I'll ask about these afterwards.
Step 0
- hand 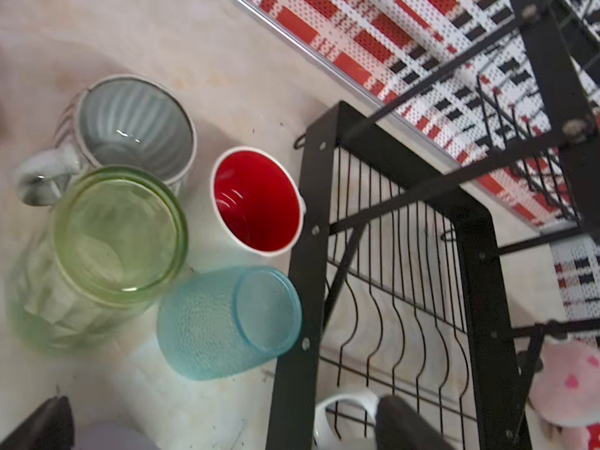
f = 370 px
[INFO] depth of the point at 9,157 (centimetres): 23.9
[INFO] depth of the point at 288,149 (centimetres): 44.4
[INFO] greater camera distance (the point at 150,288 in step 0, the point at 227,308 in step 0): point at 227,308 in step 0
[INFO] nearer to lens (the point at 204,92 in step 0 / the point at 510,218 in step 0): point at 204,92 in step 0
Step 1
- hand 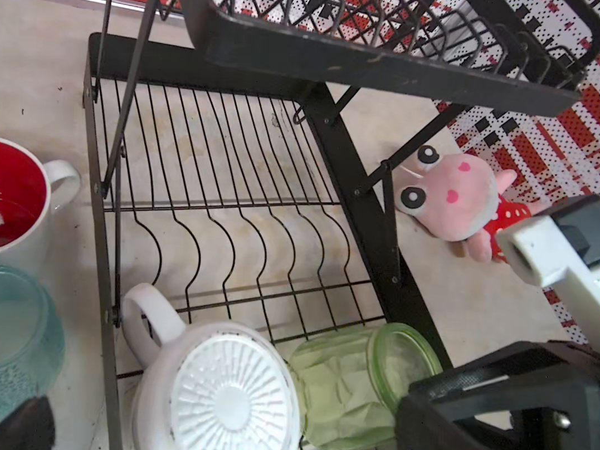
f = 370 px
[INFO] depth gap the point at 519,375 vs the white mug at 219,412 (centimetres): 5.9
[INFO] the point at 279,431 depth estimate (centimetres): 21.3
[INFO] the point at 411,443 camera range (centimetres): 9.7
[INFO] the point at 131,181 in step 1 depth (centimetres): 32.5
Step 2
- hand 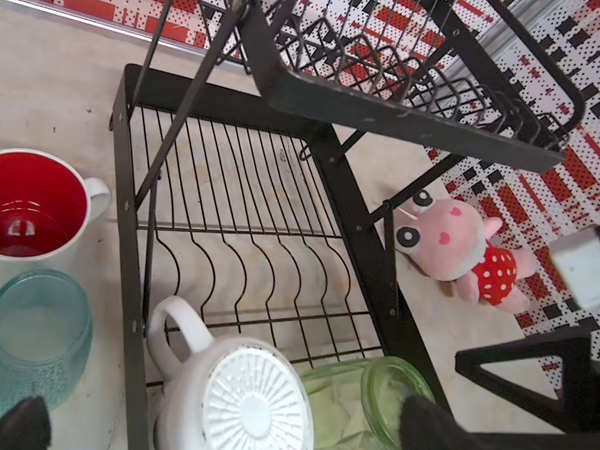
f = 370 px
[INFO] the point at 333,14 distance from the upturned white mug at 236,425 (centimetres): 61.0
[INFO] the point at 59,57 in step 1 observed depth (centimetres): 35.7
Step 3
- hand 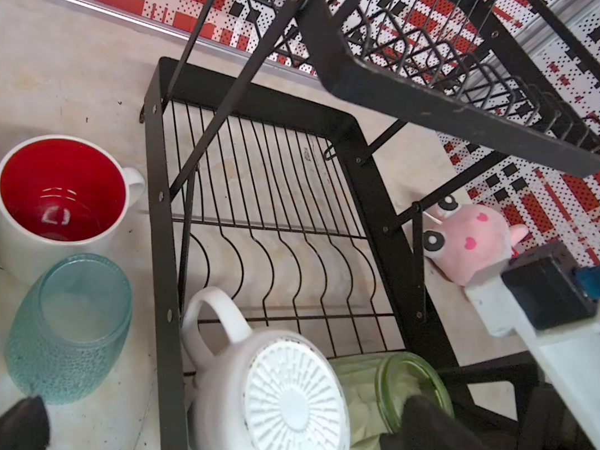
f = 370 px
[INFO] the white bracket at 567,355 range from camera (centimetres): 20.9
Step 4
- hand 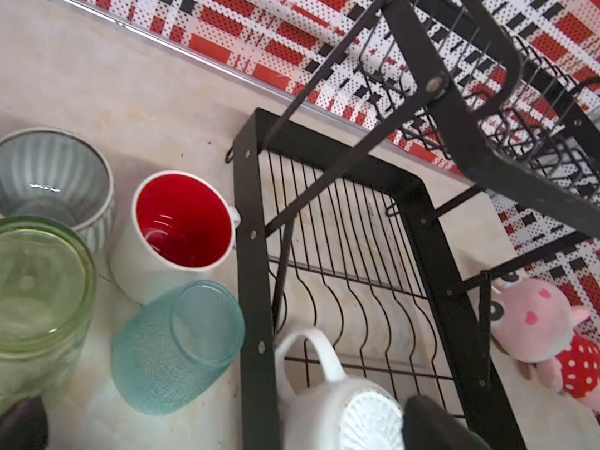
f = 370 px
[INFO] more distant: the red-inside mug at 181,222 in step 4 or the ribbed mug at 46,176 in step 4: red-inside mug
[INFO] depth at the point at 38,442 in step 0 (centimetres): 7.2
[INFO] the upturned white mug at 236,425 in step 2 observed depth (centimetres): 21.3
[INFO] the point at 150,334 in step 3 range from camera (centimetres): 29.8
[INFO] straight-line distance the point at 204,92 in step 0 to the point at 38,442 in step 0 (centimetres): 36.3
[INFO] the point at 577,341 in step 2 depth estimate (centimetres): 28.5
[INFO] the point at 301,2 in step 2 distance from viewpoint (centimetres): 60.2
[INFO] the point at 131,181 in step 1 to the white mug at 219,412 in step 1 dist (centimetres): 21.5
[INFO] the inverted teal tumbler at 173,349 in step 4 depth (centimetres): 21.7
